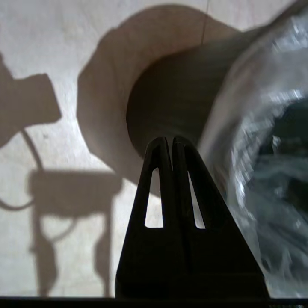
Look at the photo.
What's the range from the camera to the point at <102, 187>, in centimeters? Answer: About 45.2 centimeters
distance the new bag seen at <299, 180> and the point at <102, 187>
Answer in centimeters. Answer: About 28.3 centimeters
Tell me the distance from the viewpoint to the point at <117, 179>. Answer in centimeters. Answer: About 46.0 centimeters
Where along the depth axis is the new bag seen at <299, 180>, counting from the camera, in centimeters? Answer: About 32.2 centimeters
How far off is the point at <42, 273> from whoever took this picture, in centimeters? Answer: About 44.1 centimeters
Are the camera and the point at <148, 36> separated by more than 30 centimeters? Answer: Yep
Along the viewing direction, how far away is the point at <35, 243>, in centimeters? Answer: About 42.6 centimeters
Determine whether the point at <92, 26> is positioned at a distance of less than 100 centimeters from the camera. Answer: Yep
